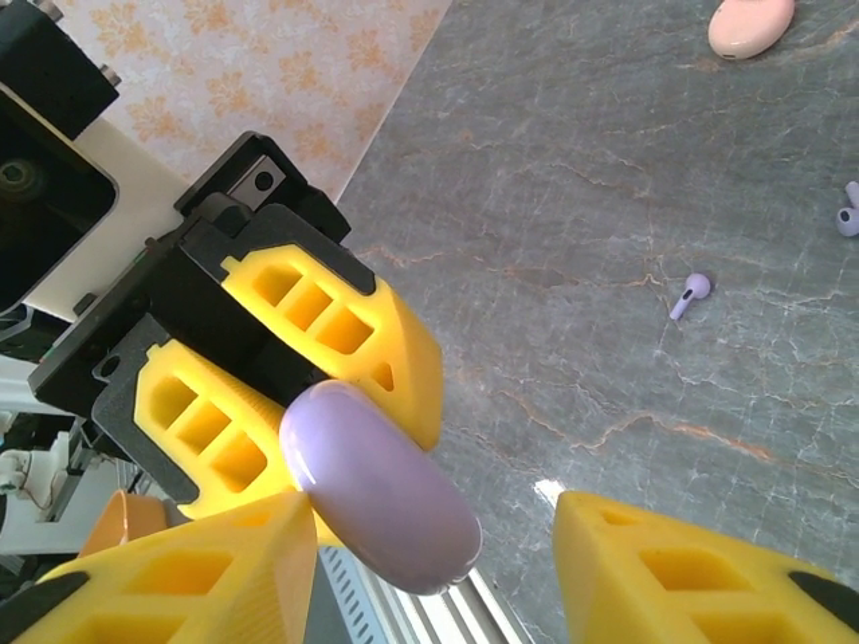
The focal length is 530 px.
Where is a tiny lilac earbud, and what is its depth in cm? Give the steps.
Location: (695, 282)
Edge pixels: (670, 313), (705, 278)
Span in the image = √((705 − 670)² + (313 − 278)²) = 49 px
True span ≈ 3.0 cm
Depth = focal length × true span / span in the image = 530 × 3.0 / 49 = 32.4 cm
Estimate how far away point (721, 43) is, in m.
0.35
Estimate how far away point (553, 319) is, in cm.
40.9
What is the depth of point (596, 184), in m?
0.41
